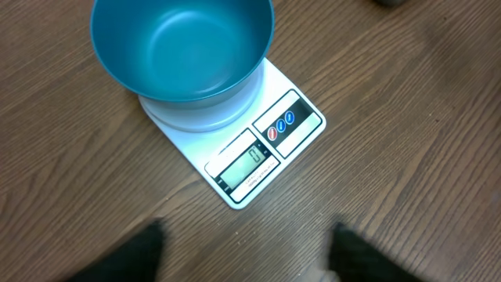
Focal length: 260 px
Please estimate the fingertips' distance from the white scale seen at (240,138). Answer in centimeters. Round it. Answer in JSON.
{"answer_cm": 19}
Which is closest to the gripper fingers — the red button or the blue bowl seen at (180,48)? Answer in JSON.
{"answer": "red button"}
